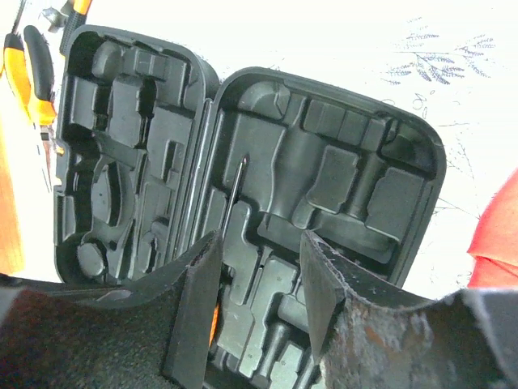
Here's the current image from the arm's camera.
Question: Is the screwdriver at column 73, row 20 rightward of where the gripper currently is? Answer in JSON.
Answer: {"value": false}

Question: What's the spacing between the jaw tips and the tool case at column 155, row 137? Measure in cm. Answer in JSON.
Answer: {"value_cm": 13.3}

Question: The red cloth at column 494, row 249 is on the left or the right of the end effector? Answer in JSON.
Answer: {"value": "right"}

Question: How far must the end effector move forward until its tips are level with the screwdriver at column 73, row 20? Measure in cm. Answer in JSON.
Answer: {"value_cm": 22.5}

